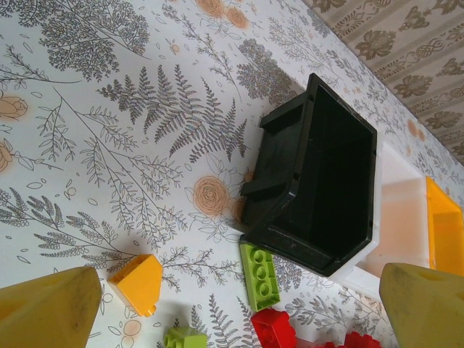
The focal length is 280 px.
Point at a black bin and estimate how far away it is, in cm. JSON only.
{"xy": [308, 210], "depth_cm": 35.3}
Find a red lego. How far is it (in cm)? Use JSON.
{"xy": [274, 331], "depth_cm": 25.0}
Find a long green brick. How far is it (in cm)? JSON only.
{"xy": [257, 260], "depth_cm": 28.6}
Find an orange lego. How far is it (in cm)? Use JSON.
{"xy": [135, 283], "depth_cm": 19.5}
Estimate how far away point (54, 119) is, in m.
0.217
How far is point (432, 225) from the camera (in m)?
0.369
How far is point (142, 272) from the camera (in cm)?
19.9
